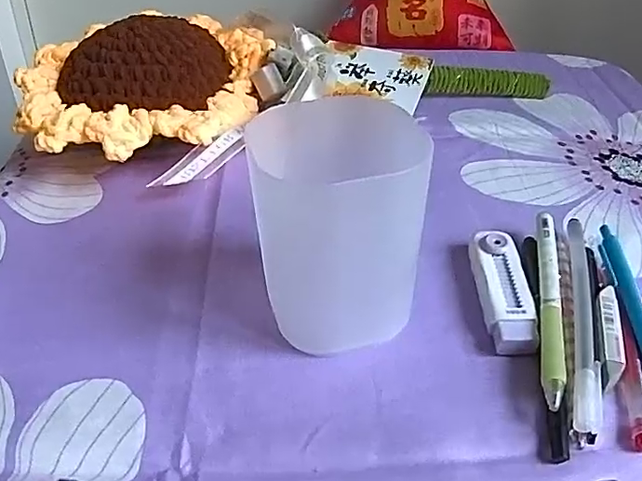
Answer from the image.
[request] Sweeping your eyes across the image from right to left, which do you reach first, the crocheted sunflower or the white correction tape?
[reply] the white correction tape
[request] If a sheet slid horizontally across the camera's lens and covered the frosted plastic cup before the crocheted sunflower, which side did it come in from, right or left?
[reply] right
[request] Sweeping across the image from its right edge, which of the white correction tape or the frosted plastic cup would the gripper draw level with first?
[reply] the white correction tape
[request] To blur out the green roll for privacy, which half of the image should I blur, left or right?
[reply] right
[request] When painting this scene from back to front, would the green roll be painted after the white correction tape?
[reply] no
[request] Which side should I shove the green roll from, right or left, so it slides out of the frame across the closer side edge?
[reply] left
